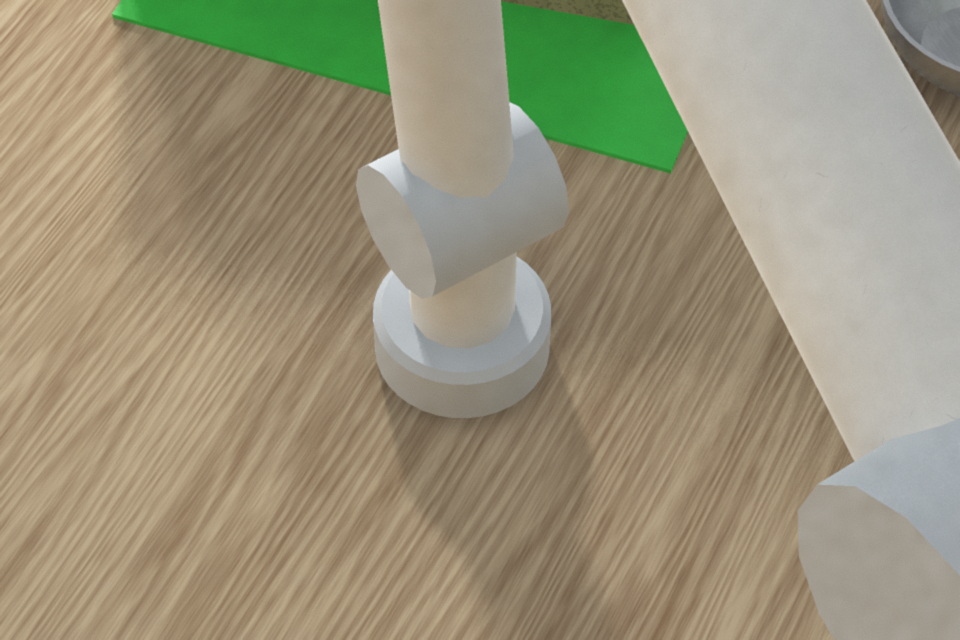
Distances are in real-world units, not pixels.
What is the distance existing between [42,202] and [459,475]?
0.858 ft

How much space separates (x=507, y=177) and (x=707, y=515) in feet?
0.599

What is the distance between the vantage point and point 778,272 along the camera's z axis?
41.8 centimetres

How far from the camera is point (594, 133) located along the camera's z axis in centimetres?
102.3

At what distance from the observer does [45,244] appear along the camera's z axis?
982 millimetres

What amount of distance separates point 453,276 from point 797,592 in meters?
0.205

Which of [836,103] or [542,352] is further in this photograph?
[542,352]

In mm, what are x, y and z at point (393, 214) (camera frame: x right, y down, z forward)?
(-36, -44, 836)

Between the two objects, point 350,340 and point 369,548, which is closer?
point 369,548

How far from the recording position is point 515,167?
832 mm

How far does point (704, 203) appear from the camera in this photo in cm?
100.0

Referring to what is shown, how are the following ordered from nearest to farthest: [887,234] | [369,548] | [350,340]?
[887,234] < [369,548] < [350,340]

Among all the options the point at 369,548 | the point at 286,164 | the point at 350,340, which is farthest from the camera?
the point at 286,164

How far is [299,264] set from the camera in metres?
0.976

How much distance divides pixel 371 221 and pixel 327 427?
4.31 inches

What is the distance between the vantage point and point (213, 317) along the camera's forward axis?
0.957 meters

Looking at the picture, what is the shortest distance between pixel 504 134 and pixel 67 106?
315 mm

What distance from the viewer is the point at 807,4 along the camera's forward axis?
42.9 centimetres

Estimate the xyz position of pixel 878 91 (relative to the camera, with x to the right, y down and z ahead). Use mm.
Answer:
(83, -48, 419)

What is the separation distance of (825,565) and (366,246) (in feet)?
1.983

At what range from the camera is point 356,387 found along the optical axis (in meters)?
0.933

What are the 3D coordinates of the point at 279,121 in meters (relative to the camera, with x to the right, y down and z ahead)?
(-0.103, -0.102, 1.031)
